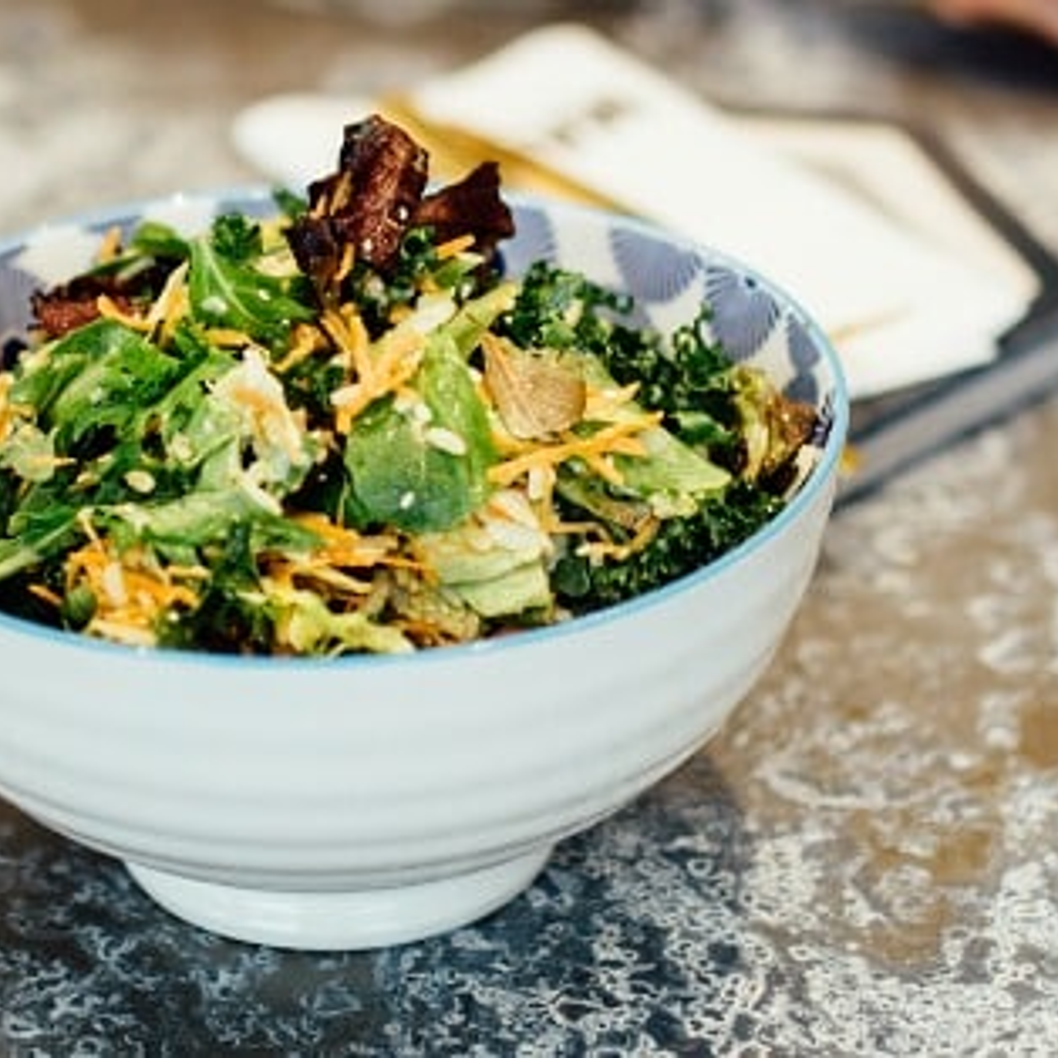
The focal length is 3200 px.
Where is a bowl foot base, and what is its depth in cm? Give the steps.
Position in the image: (341, 904)
Opposite edges: (160, 904), (534, 881)
Size in the image = √((534 - 160)² + (904 - 881)²) = 375 px
Actual size ≈ 6.6 cm
Distance = focal length · actual size / size in the image = 3200 · 6.6 / 375 = 56.3 cm
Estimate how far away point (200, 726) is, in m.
0.488
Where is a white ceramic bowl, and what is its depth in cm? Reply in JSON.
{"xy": [318, 732], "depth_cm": 48.9}
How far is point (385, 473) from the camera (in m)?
0.523
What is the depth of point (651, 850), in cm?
59.9
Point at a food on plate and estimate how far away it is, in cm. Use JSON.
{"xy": [335, 436], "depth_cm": 53.4}
